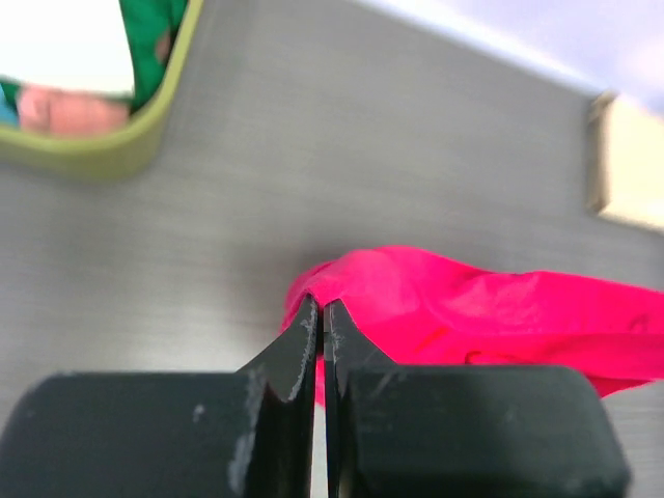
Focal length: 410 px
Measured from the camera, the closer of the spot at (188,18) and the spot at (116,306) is the spot at (188,18).
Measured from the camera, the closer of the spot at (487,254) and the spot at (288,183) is the spot at (288,183).
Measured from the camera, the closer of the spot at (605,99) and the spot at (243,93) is the spot at (243,93).
